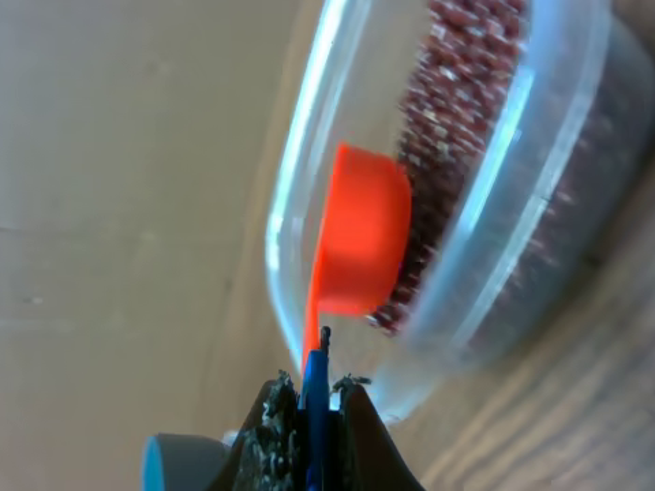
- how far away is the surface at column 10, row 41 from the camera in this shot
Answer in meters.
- ~0.363 m
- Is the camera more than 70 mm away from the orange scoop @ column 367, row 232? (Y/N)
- Y
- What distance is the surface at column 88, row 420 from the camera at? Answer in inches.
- ~25.5 in
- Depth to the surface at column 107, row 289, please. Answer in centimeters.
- ~53.1 cm
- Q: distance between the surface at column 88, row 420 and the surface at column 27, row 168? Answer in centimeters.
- ~40.4 cm
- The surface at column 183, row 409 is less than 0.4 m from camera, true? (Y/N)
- N
